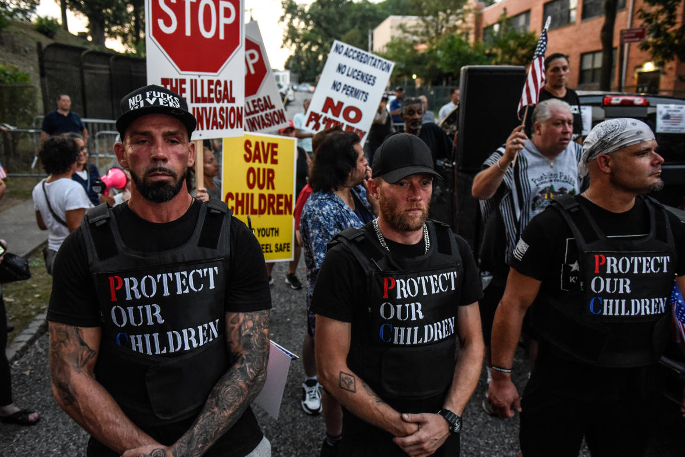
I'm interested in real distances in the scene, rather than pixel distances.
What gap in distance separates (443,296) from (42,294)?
5356 mm

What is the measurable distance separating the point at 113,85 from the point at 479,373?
19.7 meters

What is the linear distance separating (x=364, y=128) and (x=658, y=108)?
133 inches

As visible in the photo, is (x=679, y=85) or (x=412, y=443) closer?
(x=412, y=443)

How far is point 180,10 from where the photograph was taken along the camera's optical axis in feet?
10.4

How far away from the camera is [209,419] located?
1.83 metres

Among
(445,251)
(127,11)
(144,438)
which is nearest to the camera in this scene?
(144,438)

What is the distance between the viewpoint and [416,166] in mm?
2149

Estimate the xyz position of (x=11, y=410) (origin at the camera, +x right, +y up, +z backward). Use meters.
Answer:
(-2.37, -1.31, -3.51)

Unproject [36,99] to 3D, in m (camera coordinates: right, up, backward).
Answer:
(-7.84, 3.30, -12.63)

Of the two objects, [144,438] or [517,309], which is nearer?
[144,438]

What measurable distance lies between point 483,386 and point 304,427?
59.1 inches

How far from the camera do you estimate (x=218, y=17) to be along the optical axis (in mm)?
3315

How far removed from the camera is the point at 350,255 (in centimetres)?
210

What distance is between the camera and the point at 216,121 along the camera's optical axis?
3395mm

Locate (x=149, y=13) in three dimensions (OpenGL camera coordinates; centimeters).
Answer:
(-119, 132, -305)

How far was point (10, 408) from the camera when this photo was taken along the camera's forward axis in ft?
11.5

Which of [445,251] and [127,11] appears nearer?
[445,251]

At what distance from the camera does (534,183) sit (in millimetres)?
3602

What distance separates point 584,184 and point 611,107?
2.58 metres

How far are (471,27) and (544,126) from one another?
44.6 m

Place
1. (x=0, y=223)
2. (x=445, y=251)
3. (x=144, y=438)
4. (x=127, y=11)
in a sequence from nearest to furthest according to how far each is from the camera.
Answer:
(x=144, y=438), (x=445, y=251), (x=0, y=223), (x=127, y=11)

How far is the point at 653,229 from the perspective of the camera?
234 centimetres
